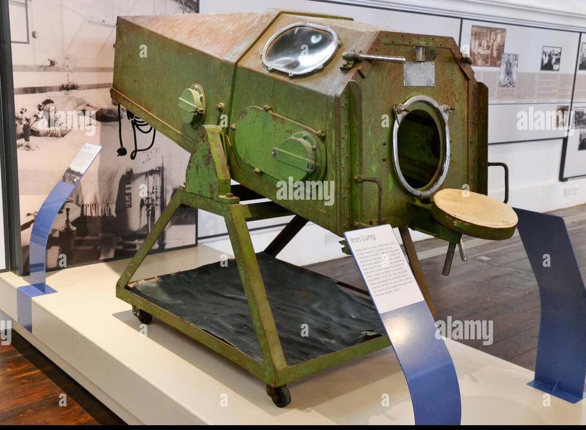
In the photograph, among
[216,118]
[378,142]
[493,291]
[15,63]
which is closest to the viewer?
[378,142]

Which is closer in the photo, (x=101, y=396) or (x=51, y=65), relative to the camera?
(x=101, y=396)

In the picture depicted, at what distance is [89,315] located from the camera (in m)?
3.43

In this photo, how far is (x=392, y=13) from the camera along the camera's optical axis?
5761 millimetres

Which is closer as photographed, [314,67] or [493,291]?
[314,67]

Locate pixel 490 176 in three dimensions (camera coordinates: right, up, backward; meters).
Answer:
(2.13, 0.42, -6.95)

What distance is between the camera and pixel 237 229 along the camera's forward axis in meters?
2.75

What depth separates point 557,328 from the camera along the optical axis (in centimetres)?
285

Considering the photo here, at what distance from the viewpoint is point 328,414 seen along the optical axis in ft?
8.54

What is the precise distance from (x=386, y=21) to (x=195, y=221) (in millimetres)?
2540

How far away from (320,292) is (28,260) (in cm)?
181

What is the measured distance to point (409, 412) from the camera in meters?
2.67

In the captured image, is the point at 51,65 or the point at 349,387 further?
the point at 51,65

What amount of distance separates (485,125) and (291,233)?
5.23ft

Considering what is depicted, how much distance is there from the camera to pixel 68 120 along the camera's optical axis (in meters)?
3.99

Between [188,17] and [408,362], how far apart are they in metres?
2.20

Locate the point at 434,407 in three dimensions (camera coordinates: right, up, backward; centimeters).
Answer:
(49, -66, -222)

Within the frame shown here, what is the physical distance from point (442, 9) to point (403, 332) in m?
4.74

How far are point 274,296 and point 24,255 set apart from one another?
5.25 ft

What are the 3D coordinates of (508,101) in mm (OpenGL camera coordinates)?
(2392, 1263, -7122)

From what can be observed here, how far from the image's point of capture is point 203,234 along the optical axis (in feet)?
16.1

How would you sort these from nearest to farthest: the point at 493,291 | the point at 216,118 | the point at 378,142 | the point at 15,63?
the point at 378,142
the point at 216,118
the point at 15,63
the point at 493,291

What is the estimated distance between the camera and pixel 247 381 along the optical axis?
282 cm
